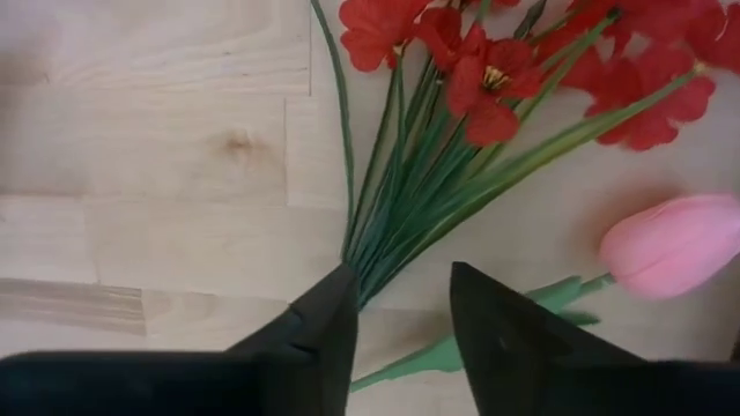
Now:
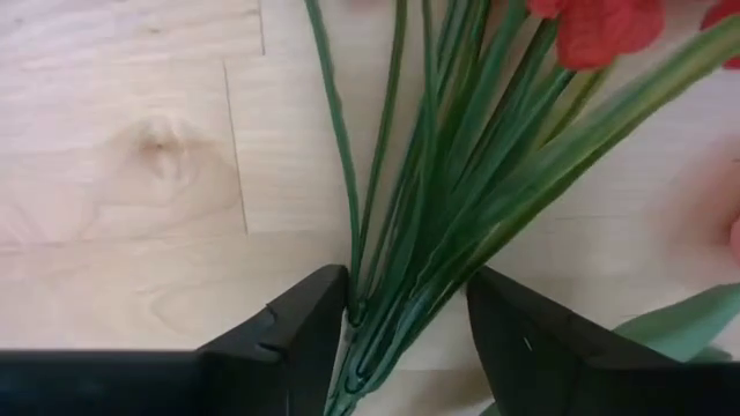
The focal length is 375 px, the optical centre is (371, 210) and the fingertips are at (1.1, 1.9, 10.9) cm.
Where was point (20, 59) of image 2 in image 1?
[163, 85]
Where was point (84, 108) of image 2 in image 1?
[196, 116]
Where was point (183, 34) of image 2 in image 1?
[262, 78]
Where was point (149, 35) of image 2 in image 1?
[241, 76]
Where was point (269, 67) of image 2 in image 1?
[312, 104]
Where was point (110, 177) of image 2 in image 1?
[205, 161]
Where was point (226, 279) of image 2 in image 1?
[271, 233]
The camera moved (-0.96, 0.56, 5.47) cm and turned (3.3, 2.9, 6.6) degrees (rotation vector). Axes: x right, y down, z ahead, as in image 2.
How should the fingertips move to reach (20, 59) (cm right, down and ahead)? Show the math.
Match in image 1: (163, 85)
Lens distortion: small
Corrected for the turn = (163, 85) rotated by (-3.3, -2.9, -6.6) degrees = (129, 131)
Parallax in x = 129 - 20 = 109 px
Pixels from centre = 129 - 371 = -242 px
Depth = (focal length * move right - pixels from centre * move ahead) / parallax = (375 * (-0.96) - (-242) * 5.47) / 109 = (-360 - (-1323.74)) / 109 = 963.74 / 109 = 8.8 cm
Right of the camera ≈ -8.4 cm
Down from the camera ≈ -3.6 cm
From the fingertips = (right, down, depth) - fingertips = (-8.4, -3.6, 8.8) - (1.1, 1.9, 10.9) = (-9.5, -5.5, -2.1) cm
Between the fingers? no
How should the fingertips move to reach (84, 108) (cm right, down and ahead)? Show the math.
Match in image 1: (196, 116)
Lens distortion: small
Corrected for the turn = (196, 116) rotated by (-3.3, -2.9, -6.6) degrees = (166, 158)
Parallax in x = 166 - 84 = 82 px
Pixels from centre = 166 - 371 = -205 px
Depth = (focal length * move right - pixels from centre * move ahead) / parallax = (375 * (-0.96) - (-205) * 5.47) / 82 = (-360 - (-1121.35)) / 82 = 761.35 / 82 = 9.3 cm
Right of the camera = (x - centre x) * depth / focal length = (84 - 371) * 9.3 / 375 = -7.1 cm
Down from the camera = (y - centre y) * depth / focal length = (108 - 210) * 9.3 / 375 = -2.5 cm
From the fingertips = (right, down, depth) - fingertips = (-7.1, -2.5, 9.3) - (1.1, 1.9, 10.9) = (-8.2, -4.4, -1.6) cm
Between the fingers? no
